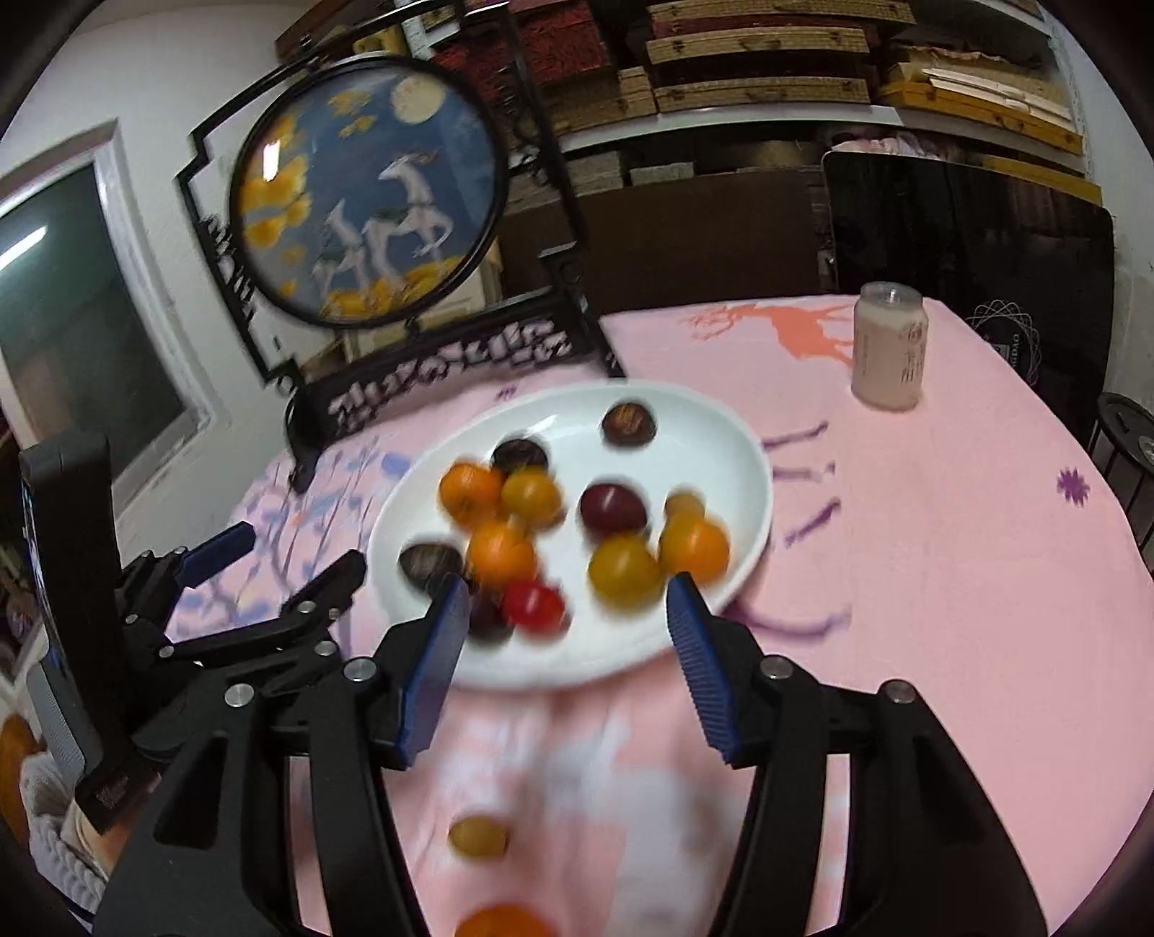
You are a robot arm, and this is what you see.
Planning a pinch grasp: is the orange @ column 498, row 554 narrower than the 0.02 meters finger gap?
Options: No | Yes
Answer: No
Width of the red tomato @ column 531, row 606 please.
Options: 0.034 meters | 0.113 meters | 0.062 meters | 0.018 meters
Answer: 0.034 meters
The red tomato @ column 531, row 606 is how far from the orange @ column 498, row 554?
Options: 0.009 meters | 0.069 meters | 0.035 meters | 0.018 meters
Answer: 0.035 meters
